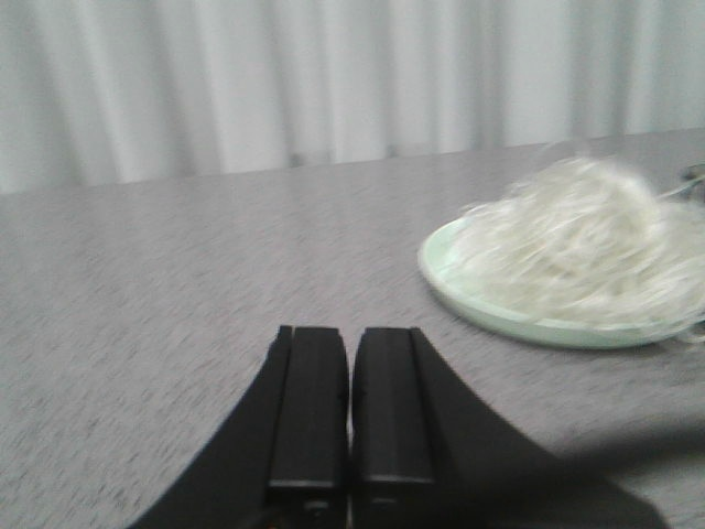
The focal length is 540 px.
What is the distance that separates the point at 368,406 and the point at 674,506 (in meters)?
0.18

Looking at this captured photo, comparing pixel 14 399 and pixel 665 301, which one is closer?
pixel 665 301

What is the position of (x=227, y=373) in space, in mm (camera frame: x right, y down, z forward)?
(-71, 75, 304)

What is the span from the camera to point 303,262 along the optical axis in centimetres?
43.7

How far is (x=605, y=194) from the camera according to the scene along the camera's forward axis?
0.31 meters

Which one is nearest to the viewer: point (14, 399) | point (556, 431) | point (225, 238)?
point (556, 431)

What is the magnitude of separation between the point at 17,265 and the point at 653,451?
0.52m

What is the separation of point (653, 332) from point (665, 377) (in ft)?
0.08

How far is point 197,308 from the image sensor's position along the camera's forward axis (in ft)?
1.25

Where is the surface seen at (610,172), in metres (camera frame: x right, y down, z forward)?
(0.153, -0.040, 0.323)

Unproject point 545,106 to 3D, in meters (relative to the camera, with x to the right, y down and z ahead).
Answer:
(0.256, -0.178, 0.724)

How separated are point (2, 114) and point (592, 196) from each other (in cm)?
69.1

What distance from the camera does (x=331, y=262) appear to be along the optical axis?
0.43 metres

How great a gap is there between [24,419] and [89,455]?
0.06 m

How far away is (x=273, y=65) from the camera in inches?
27.37

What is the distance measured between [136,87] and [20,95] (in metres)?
0.14

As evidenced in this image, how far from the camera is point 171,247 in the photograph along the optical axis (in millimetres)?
498

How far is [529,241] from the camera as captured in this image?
309mm

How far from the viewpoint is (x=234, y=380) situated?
297 millimetres

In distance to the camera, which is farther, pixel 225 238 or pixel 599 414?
pixel 225 238

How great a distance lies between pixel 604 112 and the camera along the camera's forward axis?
29.54 inches

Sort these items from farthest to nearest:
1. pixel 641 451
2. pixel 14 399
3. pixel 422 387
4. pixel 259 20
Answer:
1. pixel 259 20
2. pixel 14 399
3. pixel 641 451
4. pixel 422 387
